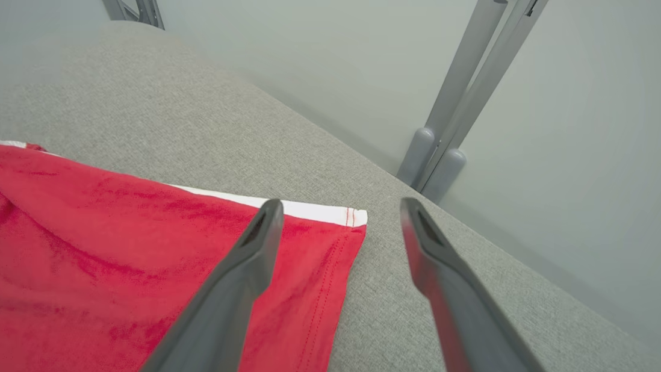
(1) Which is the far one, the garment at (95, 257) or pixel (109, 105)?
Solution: pixel (109, 105)
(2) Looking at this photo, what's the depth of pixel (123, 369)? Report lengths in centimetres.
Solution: 17.5 centimetres
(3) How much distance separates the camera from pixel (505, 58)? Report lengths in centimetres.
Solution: 39.3 centimetres
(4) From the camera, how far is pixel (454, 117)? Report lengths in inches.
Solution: 19.0 inches
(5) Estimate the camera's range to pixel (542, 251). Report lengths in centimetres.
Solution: 51.4 centimetres
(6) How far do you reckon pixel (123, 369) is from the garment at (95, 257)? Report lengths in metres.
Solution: 0.083 metres
